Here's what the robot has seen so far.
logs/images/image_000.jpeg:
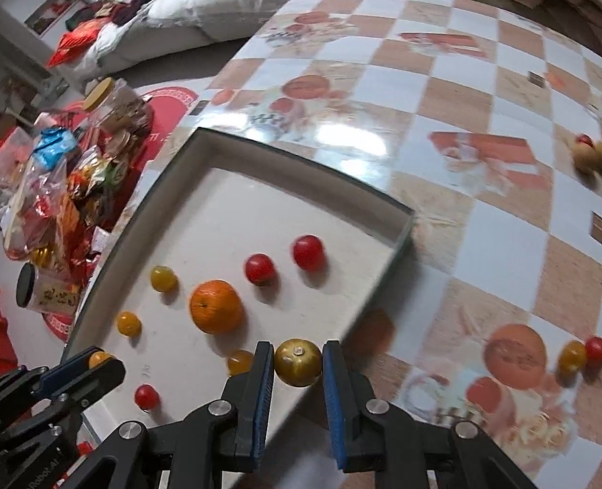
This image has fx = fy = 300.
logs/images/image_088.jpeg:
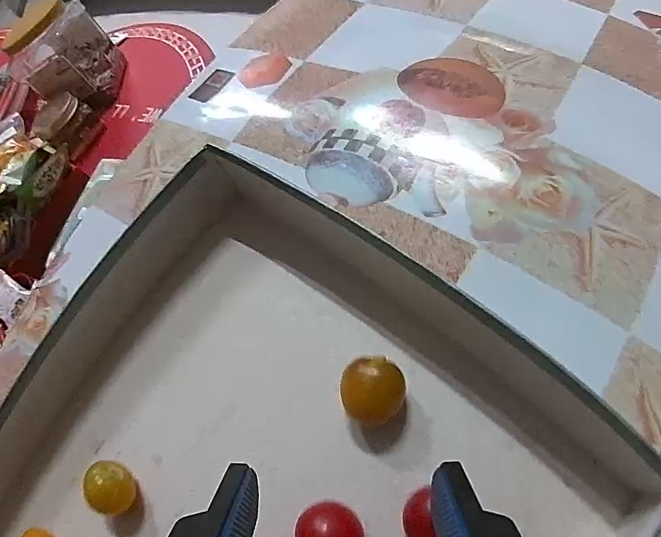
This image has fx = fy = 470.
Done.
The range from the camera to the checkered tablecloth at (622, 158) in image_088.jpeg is 17.3 cm.
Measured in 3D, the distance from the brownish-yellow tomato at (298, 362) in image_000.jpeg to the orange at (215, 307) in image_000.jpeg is 9.1 cm.
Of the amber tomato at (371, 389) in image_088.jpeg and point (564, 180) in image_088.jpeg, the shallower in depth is the amber tomato at (371, 389) in image_088.jpeg.
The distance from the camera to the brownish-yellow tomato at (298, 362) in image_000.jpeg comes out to 10.9 cm.
